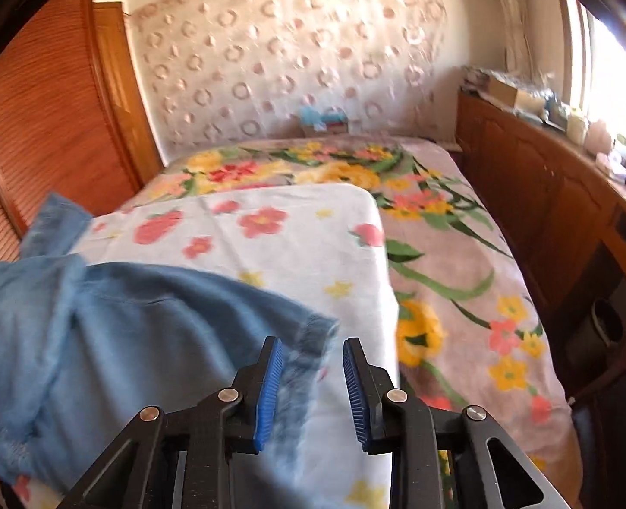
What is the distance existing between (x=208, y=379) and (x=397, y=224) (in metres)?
0.676

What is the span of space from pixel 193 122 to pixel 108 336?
2.173m

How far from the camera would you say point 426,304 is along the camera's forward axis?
20.51 inches

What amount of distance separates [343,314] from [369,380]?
0.367 ft

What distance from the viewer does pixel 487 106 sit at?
3.789ft

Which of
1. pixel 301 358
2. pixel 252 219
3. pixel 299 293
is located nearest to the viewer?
pixel 301 358

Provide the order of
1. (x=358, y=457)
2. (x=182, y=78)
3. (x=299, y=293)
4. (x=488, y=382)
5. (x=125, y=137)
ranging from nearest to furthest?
(x=358, y=457) → (x=299, y=293) → (x=488, y=382) → (x=125, y=137) → (x=182, y=78)

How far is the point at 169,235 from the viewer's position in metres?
0.304

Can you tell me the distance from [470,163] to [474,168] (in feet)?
0.199

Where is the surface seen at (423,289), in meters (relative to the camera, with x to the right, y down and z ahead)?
(0.239, 0.072, 0.553)

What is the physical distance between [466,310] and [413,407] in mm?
521

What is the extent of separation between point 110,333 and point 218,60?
206.2 centimetres

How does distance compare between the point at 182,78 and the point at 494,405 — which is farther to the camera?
the point at 182,78

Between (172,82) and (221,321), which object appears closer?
(221,321)

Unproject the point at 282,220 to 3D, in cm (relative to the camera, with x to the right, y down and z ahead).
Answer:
(-3.3, -3.8, 29.6)

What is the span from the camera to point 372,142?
1.215m

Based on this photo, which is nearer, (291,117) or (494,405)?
(494,405)

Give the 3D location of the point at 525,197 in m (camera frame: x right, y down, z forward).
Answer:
(1.008, -0.303, 0.976)

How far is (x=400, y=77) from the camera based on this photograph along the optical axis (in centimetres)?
148.0

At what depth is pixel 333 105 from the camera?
5.613ft

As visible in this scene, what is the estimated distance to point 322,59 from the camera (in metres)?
1.506

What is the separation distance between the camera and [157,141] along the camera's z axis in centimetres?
195.1

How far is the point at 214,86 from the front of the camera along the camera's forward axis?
1.642 m
